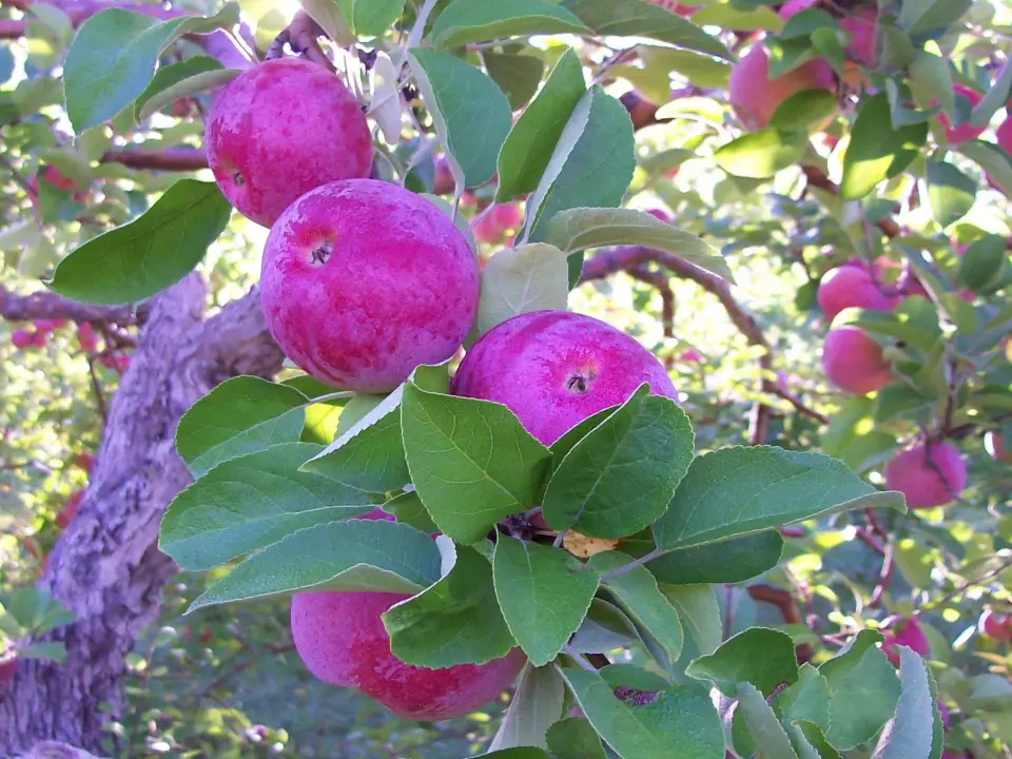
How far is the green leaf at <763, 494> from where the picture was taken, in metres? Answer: 0.446 metres.
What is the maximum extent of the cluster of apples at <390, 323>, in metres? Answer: 0.234 metres.
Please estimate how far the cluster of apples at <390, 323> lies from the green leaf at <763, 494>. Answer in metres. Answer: 0.140 metres.
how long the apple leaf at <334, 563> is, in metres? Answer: 0.079 metres.
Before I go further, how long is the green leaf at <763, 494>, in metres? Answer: 0.080 metres.
